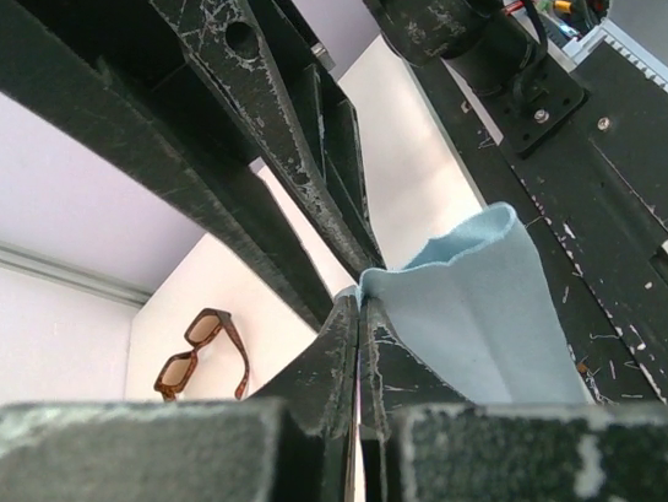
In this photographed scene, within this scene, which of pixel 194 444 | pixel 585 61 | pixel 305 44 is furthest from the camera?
pixel 585 61

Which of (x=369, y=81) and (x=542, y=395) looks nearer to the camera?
(x=542, y=395)

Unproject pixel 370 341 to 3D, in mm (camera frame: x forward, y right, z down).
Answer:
(107, 8, 18)

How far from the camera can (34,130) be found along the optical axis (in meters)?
0.779

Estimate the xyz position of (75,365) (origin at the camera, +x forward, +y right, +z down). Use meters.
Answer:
(0.887, -0.420, 0.186)

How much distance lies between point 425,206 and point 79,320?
2.319ft

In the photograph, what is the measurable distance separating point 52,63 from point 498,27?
1.223 feet

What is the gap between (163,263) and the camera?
997 millimetres

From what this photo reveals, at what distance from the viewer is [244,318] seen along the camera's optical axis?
27.20 inches

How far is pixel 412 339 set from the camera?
0.446 feet

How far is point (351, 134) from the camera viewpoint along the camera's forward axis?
0.183m

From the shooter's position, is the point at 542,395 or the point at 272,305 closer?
the point at 542,395

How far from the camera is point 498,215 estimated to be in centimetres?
13.1

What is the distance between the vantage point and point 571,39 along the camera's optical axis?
1.430 feet

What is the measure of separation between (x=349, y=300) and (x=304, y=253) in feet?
0.109

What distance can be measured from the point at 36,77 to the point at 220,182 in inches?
1.88

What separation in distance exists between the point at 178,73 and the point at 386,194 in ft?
1.388

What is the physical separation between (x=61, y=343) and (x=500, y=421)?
0.985 metres

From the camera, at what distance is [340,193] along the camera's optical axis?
16.5cm

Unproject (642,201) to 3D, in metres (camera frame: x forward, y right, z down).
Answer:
(0.333, 0.203, -0.032)

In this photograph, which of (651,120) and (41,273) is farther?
(41,273)

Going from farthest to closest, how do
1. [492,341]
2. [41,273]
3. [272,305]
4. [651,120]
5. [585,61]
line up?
[41,273], [272,305], [585,61], [651,120], [492,341]

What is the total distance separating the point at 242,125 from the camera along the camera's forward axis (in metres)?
0.136
